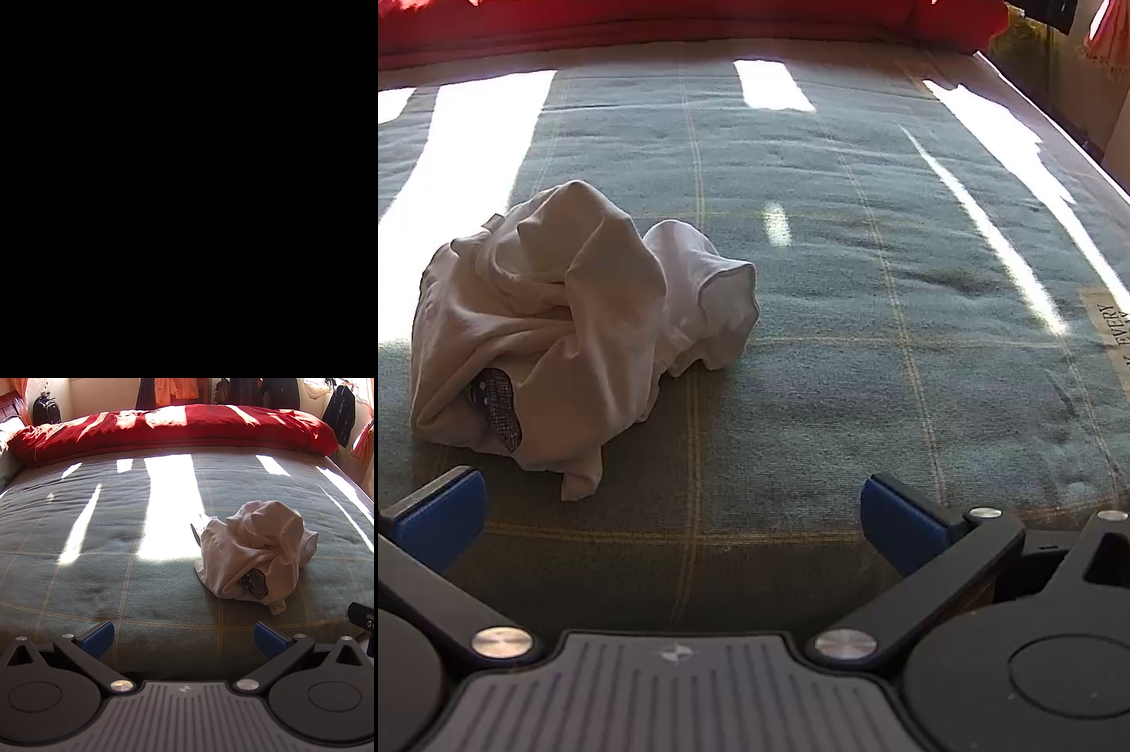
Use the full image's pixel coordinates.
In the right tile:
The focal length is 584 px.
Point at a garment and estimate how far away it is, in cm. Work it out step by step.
Location: (571, 327)
Endpoints: (517, 463), (626, 213)
Apparent size = √((626 - 517)² + (463 - 213)²) = 273 px
Actual size ≈ 14.7 cm
Depth = focal length × actual size / apparent size = 584 × 14.7 / 273 = 31.4 cm
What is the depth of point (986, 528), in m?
0.081
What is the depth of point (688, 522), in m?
0.327
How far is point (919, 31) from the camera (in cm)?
89.6
